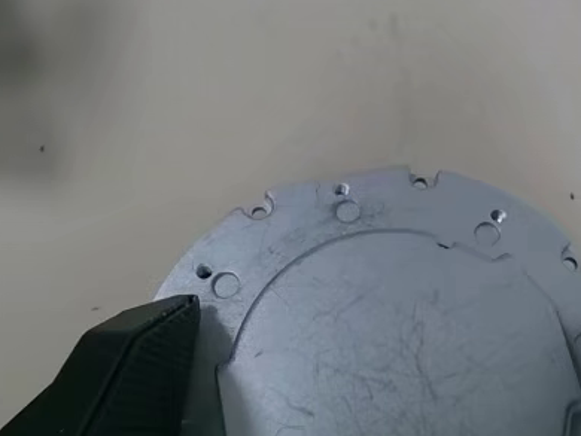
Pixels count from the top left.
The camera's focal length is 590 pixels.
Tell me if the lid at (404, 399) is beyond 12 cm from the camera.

Nope

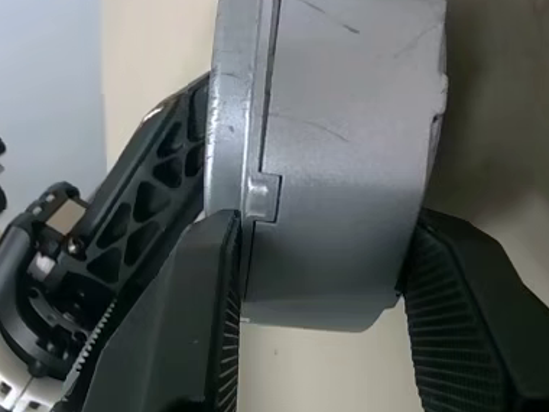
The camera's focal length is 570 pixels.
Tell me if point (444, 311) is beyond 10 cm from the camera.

Nope

